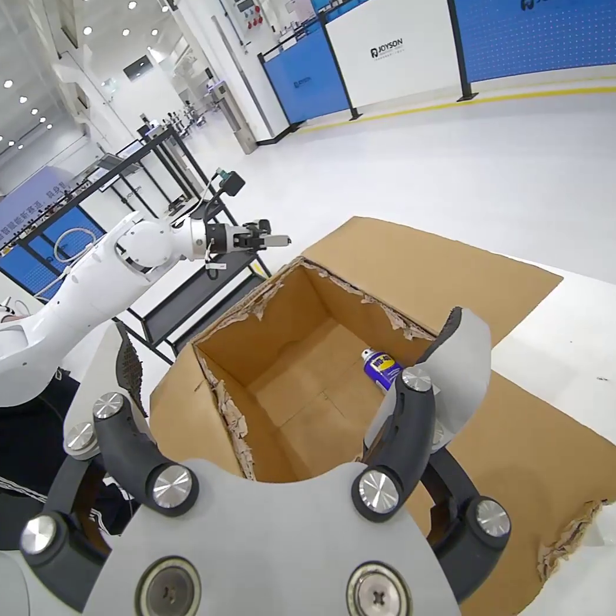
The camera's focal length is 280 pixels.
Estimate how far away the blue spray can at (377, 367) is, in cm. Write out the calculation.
Actual size ≈ 4.2 cm
Edge pixels: (369, 377), (389, 356)
Size in the image = √((389 − 369)² + (377 − 356)²) = 29 px
Depth = focal length × actual size ÷ size in the image = 280 × 4.2 ÷ 29 = 40.6 cm
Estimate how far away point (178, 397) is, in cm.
39.1
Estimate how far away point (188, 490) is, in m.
0.061
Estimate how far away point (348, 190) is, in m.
2.362
